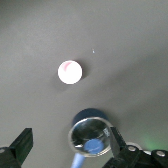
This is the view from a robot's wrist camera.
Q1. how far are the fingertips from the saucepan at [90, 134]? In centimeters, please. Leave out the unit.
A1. 38.9

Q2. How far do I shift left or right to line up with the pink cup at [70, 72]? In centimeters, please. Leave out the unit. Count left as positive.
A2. +2.4

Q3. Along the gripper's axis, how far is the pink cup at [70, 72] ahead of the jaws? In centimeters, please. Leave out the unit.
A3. 29.7

